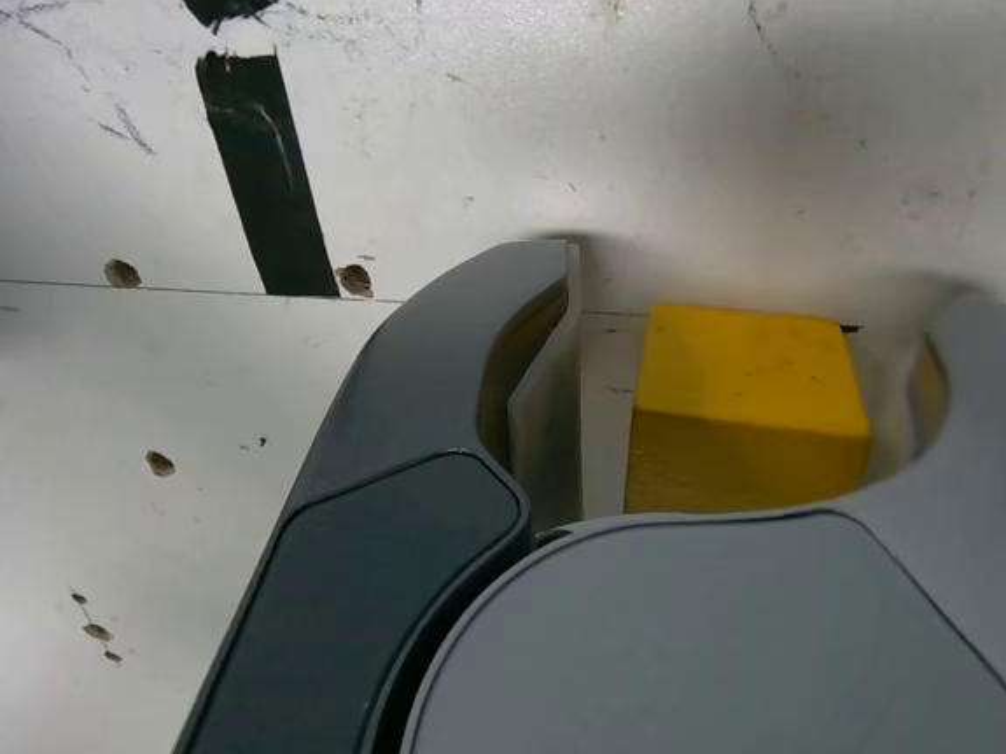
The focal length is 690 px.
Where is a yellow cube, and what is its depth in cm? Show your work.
Location: (753, 420)
Opposite edges: (636, 407), (868, 424)
Span in pixels = √((868 - 636)² + (424 - 407)²) = 233 px
Real span ≈ 3.7 cm
Depth = focal length × real span / span in pixels = 690 × 3.7 / 233 = 11.0 cm
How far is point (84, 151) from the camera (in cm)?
15.3
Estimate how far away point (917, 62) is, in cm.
11.3
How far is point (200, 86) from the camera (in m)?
0.14
